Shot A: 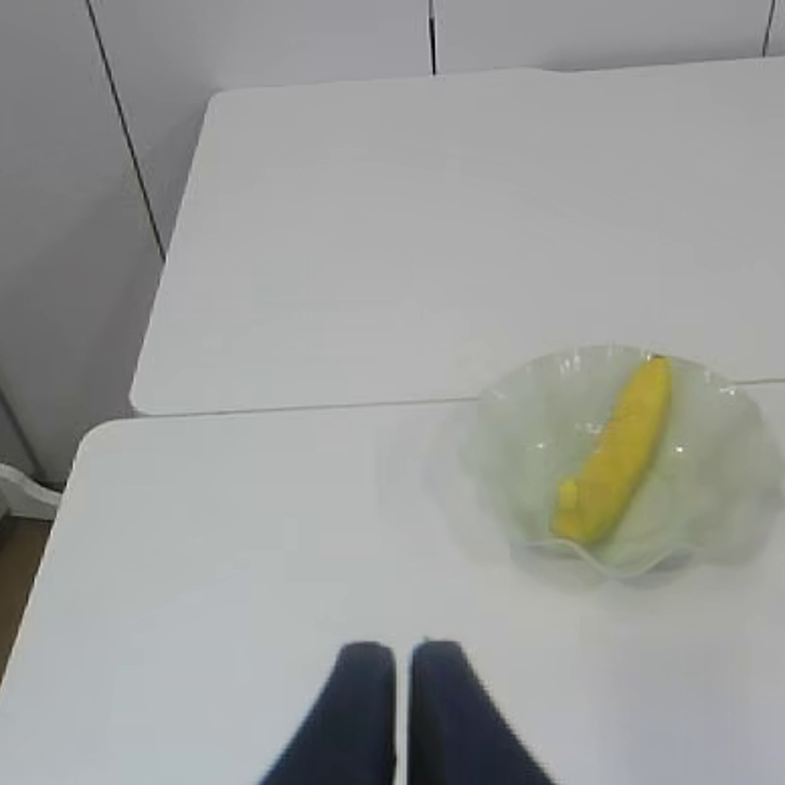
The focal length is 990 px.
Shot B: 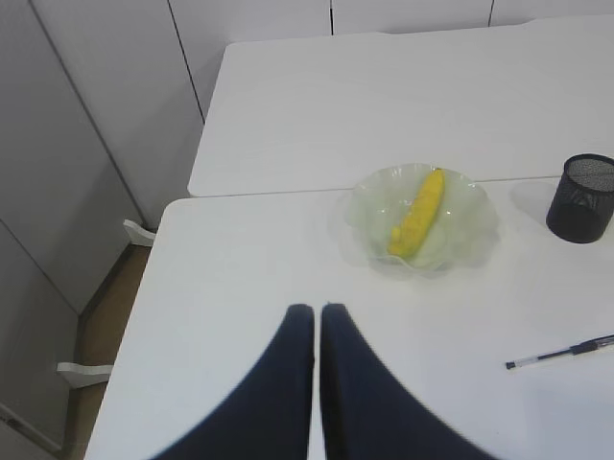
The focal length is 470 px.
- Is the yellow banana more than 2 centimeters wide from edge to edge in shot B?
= yes
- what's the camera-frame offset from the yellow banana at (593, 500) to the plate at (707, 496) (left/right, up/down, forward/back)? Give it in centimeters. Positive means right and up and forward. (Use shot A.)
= +8.8, +0.1, +4.0
